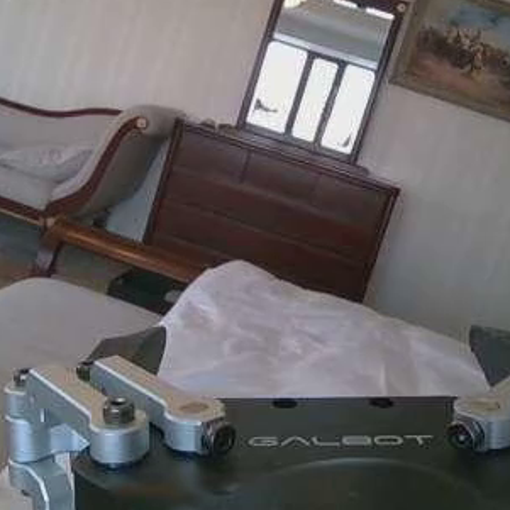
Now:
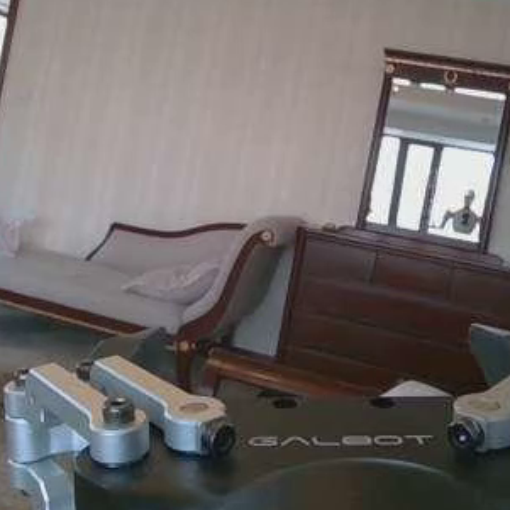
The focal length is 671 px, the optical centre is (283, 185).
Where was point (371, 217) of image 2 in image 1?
[251, 118]
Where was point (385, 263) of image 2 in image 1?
[257, 163]
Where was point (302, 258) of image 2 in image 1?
[176, 149]
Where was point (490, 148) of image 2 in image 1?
[371, 65]
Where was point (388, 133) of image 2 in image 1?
[277, 38]
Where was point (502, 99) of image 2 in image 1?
[389, 18]
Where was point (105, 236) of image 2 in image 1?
out of view
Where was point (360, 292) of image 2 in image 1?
[229, 187]
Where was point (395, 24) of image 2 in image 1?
out of view
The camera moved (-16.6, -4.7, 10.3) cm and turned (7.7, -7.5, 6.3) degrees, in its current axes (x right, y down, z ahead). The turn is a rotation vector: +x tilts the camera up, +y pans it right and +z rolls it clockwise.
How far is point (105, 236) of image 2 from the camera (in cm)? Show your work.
Same point in image 1: out of view, so can't triangulate
Depth by eye ≈ 381.8 cm
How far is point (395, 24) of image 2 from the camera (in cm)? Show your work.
Same point in image 1: out of view, so can't triangulate
Depth by eye ≈ 355.8 cm
